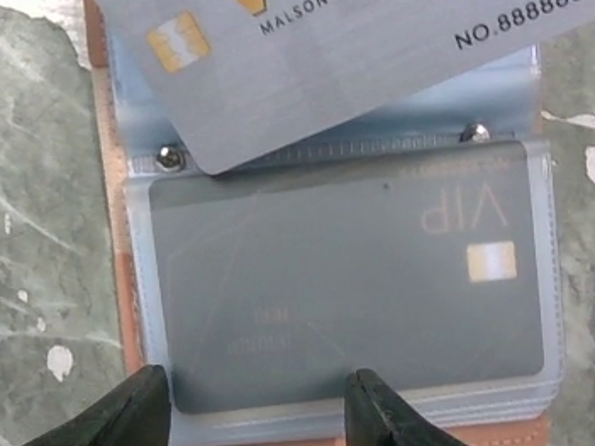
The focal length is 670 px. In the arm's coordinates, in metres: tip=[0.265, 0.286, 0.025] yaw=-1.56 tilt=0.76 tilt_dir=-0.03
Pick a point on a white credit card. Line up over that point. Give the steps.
White credit card: pixel (275, 16)
Spot straight below the gripper: (268, 373)
Gap right in the picture ≈ 0.002 m
Gap up in the picture ≈ 0.070 m
Picture right, in the arm's axes = (cos(yaw), sin(yaw)) = (cos(-1.56), sin(-1.56)) = (0.011, -1.000)
Picture up, in the arm's axes = (-sin(yaw), cos(yaw)) = (1.000, 0.011)
Move = gap right × picture right + gap up × picture up = 0.002 × (0.011, -1.000) + 0.070 × (1.000, 0.011) = (0.070, -0.001) m
New position = tip + move = (0.265, 0.286) + (0.070, -0.001) = (0.335, 0.285) m
Length of the move = √(0.070² + (-0.001)²) = 0.070 m
Already lined up (within 0.02 m)? 0.070 ≥ 0.02, so no
